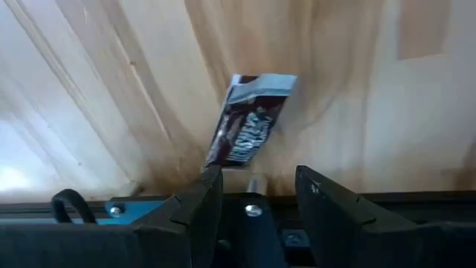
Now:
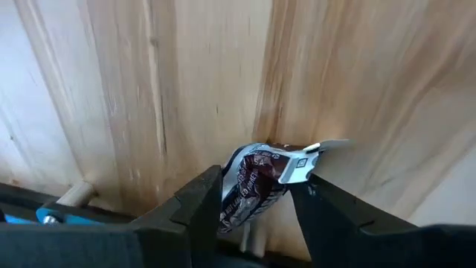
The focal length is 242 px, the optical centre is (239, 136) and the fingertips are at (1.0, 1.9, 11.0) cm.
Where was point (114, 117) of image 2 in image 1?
[131, 125]
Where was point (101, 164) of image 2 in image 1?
[138, 165]
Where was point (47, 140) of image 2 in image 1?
[98, 158]
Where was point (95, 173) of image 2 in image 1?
[136, 172]
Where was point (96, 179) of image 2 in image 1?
[138, 176]
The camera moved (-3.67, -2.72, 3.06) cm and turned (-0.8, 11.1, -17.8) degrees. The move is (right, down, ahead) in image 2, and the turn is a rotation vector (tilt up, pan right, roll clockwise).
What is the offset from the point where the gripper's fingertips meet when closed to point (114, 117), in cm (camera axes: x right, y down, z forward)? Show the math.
Same point in image 1: (131, 125)
Lens distortion: small
Corrected for the turn = (131, 125) rotated by (0.8, -11.1, 17.8) degrees = (80, 76)
Disparity in y = 76 − 117 = -41 px
Pixels from centre = 76 − 136 = -60 px
Depth = (focal length × move down − pixels from centre × move ahead) ÷ disparity = (242 × (-2.72) − (-60) × 3.06) ÷ (-41) = (-658.24 − (-183.6)) ÷ (-41) = -474.64 ÷ (-41) = 11.6 cm
Right of the camera = (x − centre x) × depth ÷ focal length = (114 − 239) × 11.6 ÷ 242 = -6.0 cm
Down from the camera = (y − centre y) × depth ÷ focal length = (117 − 136) × 11.6 ÷ 242 = -0.9 cm
From the fingertips = (right, down, depth) − fingertips = (-6.0, -0.9, 11.6) − (1.0, 1.9, 11.0) = (-7.0, -2.8, 0.6) cm
If I closed now, would that point be between the fingertips? no
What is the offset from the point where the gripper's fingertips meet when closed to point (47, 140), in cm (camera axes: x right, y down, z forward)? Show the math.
Same point in image 1: (98, 158)
Lens distortion: small
Corrected for the turn = (98, 158) rotated by (0.8, -11.1, 17.8) degrees = (27, 99)
Disparity in y = 99 − 140 = -41 px
Pixels from centre = 99 − 136 = -37 px
Depth = (focal length × move down − pixels from centre × move ahead) ÷ disparity = (242 × (-2.72) − (-37) × 3.06) ÷ (-41) = (-658.24 − (-113.22)) ÷ (-41) = -545.02 ÷ (-41) = 13.3 cm
Right of the camera ≈ -10.8 cm
Down from the camera ≈ 0.2 cm
From the fingertips = (right, down, depth) − fingertips = (-10.8, 0.2, 13.3) − (1.0, 1.9, 11.0) = (-11.8, -1.7, 2.3) cm
If I closed now, would that point be between the fingertips? no
